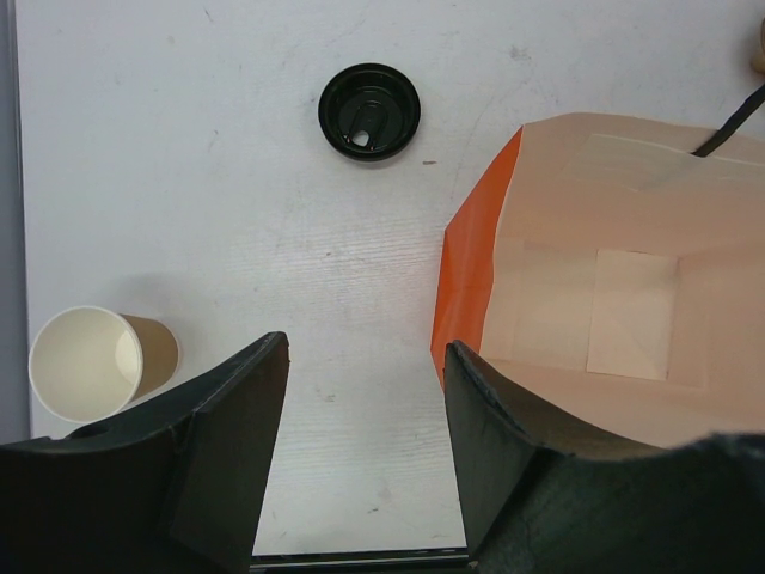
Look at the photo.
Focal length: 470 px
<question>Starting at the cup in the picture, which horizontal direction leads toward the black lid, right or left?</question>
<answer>right</answer>
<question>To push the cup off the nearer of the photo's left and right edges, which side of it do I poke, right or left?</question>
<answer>right</answer>
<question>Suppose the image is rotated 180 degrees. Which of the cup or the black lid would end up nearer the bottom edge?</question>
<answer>the black lid</answer>
